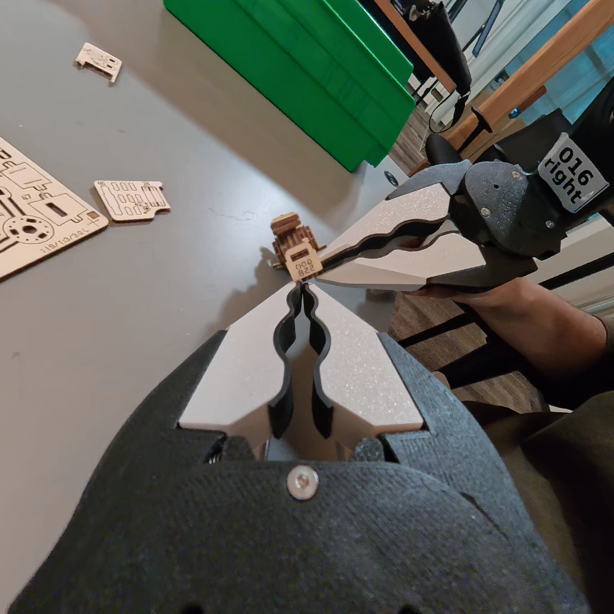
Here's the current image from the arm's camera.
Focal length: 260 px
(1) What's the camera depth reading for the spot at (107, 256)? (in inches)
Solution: ~5.4 inches
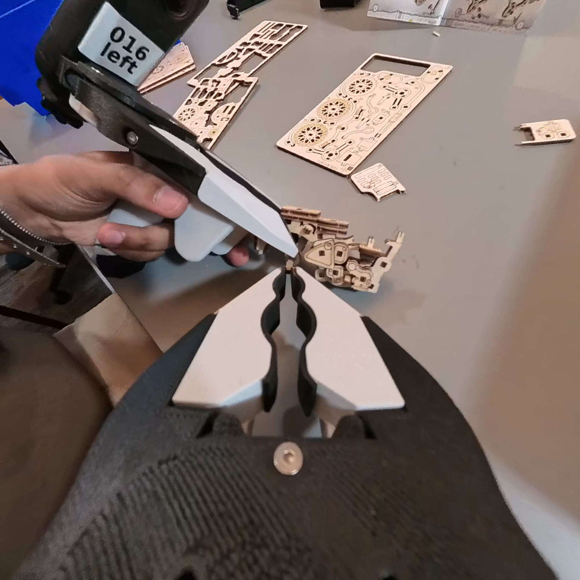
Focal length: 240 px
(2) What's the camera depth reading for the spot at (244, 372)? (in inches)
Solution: ~2.8 inches
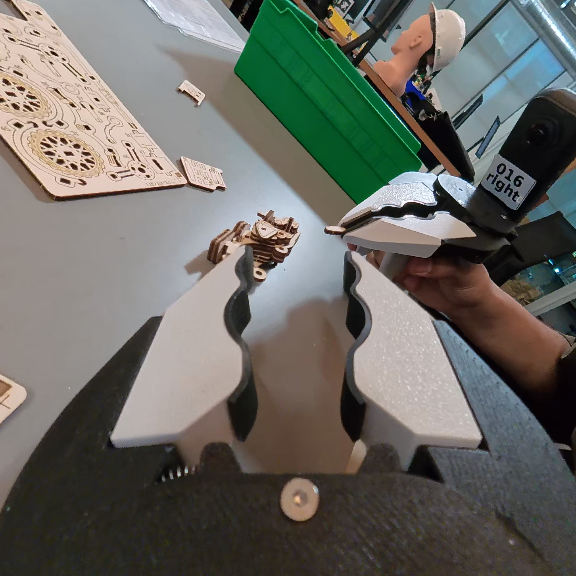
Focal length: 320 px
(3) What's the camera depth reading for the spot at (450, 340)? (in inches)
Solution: ~3.3 inches
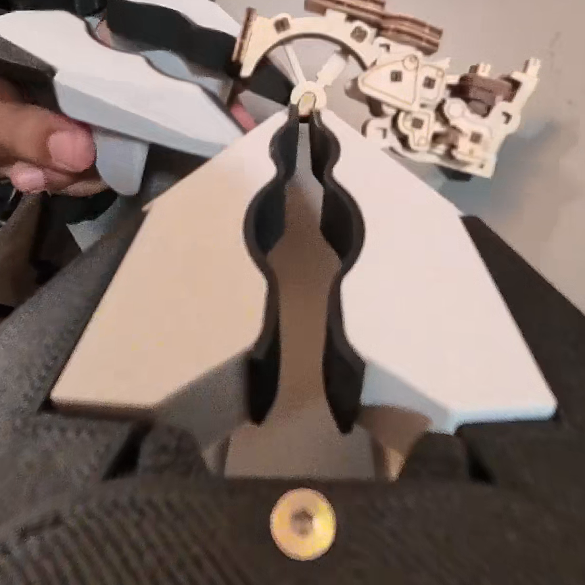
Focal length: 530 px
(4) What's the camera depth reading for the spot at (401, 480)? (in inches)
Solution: ~2.5 inches
